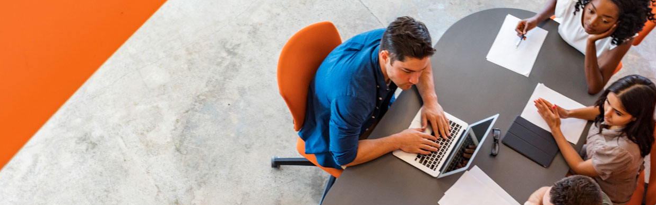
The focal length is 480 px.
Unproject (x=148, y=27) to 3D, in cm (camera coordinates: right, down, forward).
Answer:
(-131, -54, 353)

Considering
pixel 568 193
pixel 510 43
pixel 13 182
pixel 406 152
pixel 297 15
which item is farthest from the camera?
pixel 297 15

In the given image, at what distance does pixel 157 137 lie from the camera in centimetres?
305

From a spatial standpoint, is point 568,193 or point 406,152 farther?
point 406,152

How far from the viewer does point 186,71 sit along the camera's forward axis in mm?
3320

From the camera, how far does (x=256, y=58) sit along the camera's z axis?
3390 millimetres

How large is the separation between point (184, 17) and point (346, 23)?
1206 millimetres

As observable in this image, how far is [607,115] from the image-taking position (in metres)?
1.99

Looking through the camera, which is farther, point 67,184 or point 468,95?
point 67,184

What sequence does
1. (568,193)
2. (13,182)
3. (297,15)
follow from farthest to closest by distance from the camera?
(297,15) > (13,182) > (568,193)

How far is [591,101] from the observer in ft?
7.22

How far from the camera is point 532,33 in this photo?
2438 mm

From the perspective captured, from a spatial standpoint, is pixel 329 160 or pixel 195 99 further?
pixel 195 99

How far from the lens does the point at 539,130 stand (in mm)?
2110

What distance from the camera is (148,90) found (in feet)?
10.6

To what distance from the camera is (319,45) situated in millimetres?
2189

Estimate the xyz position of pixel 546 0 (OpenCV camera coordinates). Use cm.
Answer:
(170, -79, 371)

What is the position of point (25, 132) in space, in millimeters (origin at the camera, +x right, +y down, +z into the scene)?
(-220, 22, 350)

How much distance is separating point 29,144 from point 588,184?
3122mm

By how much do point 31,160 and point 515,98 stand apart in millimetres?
2798

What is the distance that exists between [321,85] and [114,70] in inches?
75.9

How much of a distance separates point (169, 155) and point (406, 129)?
5.33ft

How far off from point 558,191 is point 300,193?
5.04 ft
